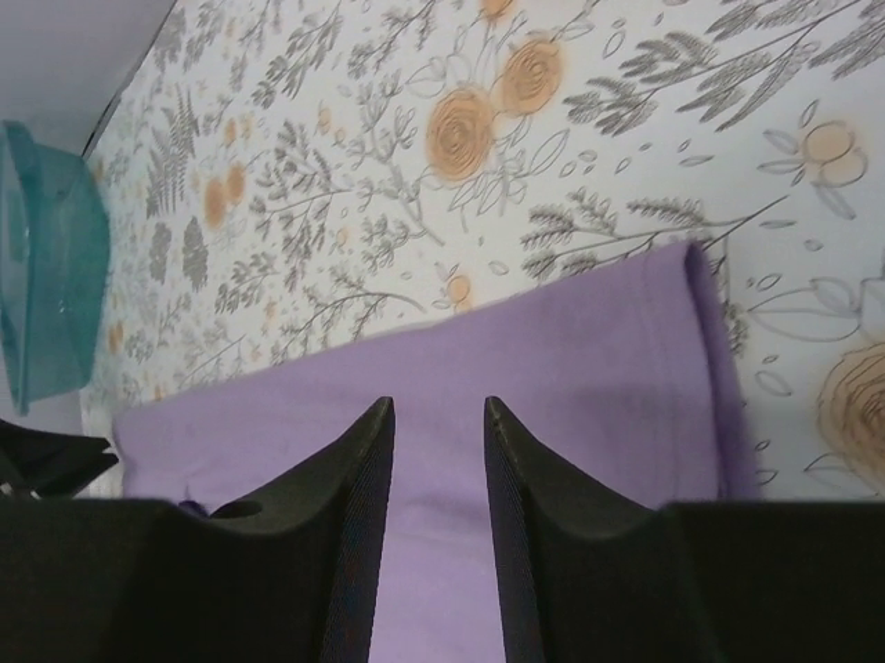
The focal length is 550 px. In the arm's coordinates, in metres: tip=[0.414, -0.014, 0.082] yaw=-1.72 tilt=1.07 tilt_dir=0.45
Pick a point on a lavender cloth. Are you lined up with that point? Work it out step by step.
Lavender cloth: at (610, 358)
Going straight down, the gripper lands at: (577, 382)
Offset right in the picture ≈ 0.014 m
Offset up in the picture ≈ 0.010 m
Picture right, in the arm's axes = (cos(yaw), sin(yaw)) = (cos(-1.72), sin(-1.72)) = (-0.149, -0.989)
Picture up, in the arm's axes = (-sin(yaw), cos(yaw)) = (0.989, -0.149)
Move = offset right * picture right + offset up * picture up = 0.014 * (-0.149, -0.989) + 0.010 * (0.989, -0.149) = (0.008, -0.015) m
New position = tip + move = (0.414, -0.014) + (0.008, -0.015) = (0.422, -0.029) m
Distance to move = sqrt(0.008^2 + (-0.015)^2) = 0.017 m
Lined up (within 0.02 m)? 0.017 < 0.02, so yes
